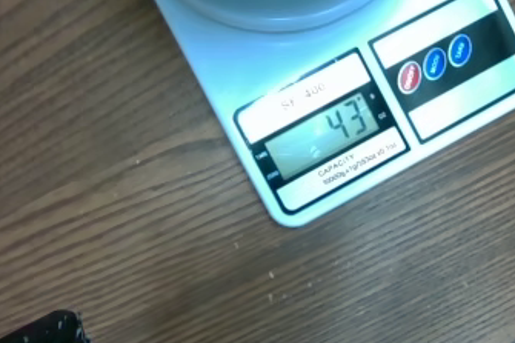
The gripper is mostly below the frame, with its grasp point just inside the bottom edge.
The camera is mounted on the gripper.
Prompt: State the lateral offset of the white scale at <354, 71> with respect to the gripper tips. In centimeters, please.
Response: 1 centimeter right

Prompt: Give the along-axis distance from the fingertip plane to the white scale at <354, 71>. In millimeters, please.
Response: approximately 161 millimeters

